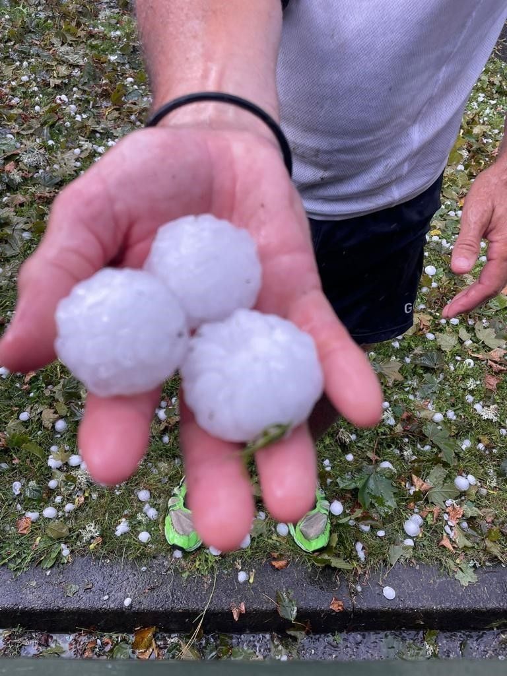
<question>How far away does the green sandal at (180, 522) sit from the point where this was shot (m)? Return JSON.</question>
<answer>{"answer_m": 1.77}</answer>
